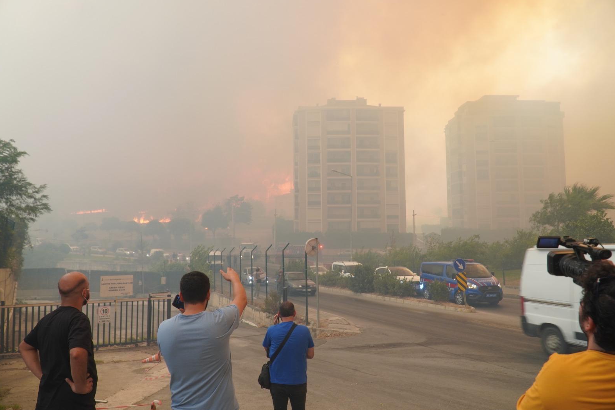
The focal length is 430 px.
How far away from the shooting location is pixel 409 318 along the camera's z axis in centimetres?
1784

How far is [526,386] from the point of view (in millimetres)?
7979

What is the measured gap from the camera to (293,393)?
14.5 feet

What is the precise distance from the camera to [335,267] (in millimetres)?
36872

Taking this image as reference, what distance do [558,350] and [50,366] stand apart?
10.3 metres

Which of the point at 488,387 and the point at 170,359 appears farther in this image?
the point at 488,387

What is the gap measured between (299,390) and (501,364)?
23.6 ft

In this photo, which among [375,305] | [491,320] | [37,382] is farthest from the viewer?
[375,305]

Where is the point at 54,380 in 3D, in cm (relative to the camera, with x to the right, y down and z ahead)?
(-189, 131, 321)

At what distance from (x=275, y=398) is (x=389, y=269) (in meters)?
25.3

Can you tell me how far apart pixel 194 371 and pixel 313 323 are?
1344 cm

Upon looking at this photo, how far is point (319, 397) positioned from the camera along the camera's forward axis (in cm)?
732

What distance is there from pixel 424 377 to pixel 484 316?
1033cm

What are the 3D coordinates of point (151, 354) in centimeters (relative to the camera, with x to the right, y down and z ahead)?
(-418, 401, 1151)

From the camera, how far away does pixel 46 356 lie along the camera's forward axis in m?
3.26

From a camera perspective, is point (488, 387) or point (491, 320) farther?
point (491, 320)

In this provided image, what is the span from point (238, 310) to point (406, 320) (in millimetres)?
15111

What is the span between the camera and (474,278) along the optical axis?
20.9m

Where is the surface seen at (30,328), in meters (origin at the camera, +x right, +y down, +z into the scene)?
(-12.30, 5.48, 19.09)

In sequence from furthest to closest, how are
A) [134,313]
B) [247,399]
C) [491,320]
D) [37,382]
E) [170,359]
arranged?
[134,313] > [491,320] > [37,382] > [247,399] > [170,359]

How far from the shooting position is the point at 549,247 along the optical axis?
99.9 inches

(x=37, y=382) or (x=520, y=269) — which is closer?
(x=37, y=382)

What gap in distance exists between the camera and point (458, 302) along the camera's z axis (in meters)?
21.0
